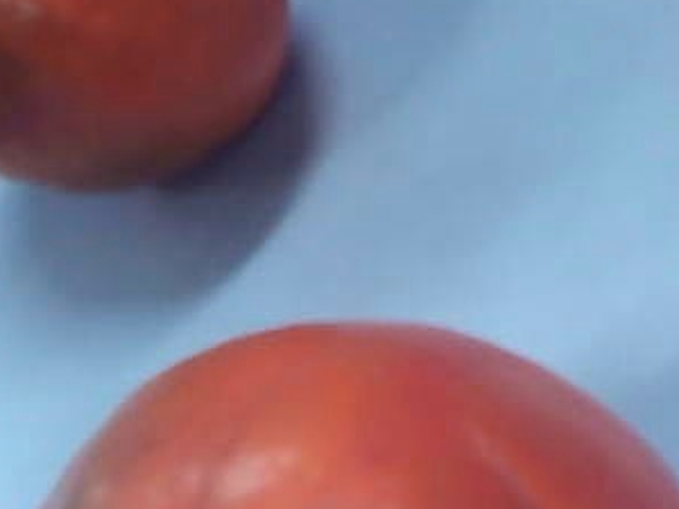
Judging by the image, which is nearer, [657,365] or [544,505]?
[544,505]

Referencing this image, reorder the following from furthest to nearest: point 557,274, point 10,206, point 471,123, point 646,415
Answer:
point 10,206, point 471,123, point 557,274, point 646,415

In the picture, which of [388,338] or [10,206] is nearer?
[388,338]

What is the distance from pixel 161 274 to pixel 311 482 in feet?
0.478

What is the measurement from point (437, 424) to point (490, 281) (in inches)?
3.92

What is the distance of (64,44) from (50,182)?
3.5cm

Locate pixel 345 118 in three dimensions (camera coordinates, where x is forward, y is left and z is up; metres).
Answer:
(0.228, -0.001, 0.029)

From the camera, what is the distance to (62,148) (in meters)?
0.196

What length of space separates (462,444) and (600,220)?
10.4 centimetres

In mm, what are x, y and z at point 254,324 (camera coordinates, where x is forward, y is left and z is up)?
(208, 17, -14)

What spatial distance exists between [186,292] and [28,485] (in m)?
0.050

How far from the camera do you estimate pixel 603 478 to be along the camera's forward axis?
0.095 meters

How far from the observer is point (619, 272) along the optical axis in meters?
0.176

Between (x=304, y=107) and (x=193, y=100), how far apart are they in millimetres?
42

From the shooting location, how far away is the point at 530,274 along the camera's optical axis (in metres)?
0.184

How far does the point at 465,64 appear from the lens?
0.722ft

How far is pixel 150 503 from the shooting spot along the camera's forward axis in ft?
0.298

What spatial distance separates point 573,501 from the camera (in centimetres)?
8.8

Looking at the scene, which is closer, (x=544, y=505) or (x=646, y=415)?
(x=544, y=505)

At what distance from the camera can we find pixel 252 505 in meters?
0.087

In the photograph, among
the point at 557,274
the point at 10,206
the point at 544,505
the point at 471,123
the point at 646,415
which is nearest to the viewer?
the point at 544,505

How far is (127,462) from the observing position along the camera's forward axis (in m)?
0.096

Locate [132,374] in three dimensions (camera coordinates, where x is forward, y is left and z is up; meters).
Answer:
(0.216, 0.042, -0.025)
